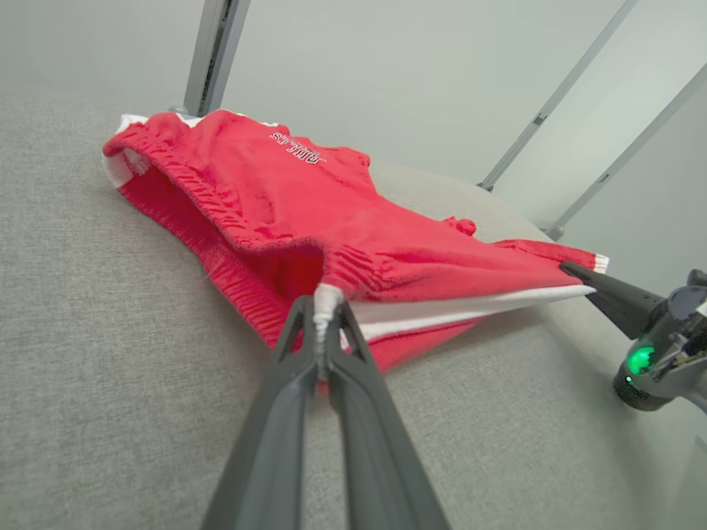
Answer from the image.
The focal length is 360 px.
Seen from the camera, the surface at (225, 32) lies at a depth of 58.6 centimeters.
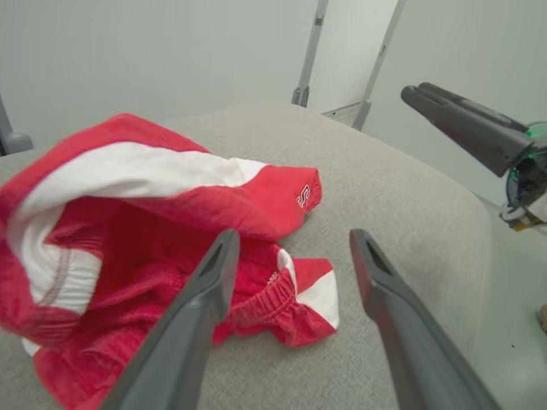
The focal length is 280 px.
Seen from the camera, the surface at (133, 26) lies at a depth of 62.5 centimeters.
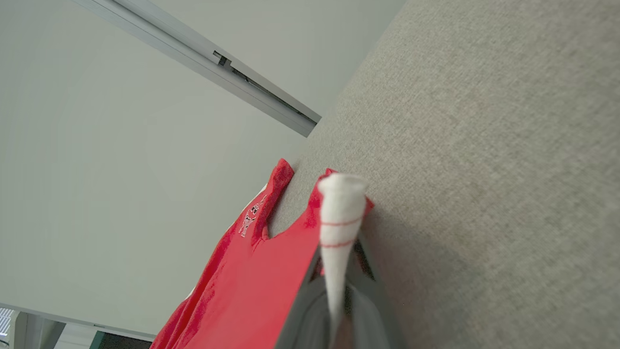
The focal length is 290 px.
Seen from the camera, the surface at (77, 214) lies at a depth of 78.1 centimeters.
